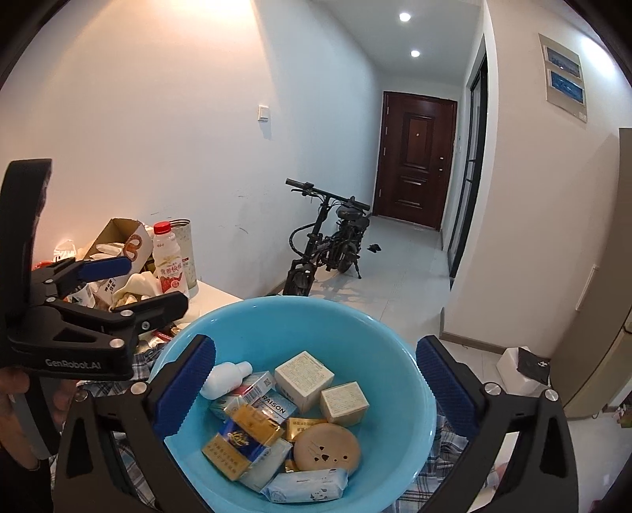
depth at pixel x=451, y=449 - 0.2 m.
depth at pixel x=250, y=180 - 1.2 m.
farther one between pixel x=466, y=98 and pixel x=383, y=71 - Pixel x=383, y=71.
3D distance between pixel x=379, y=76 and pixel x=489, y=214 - 3.0 m.
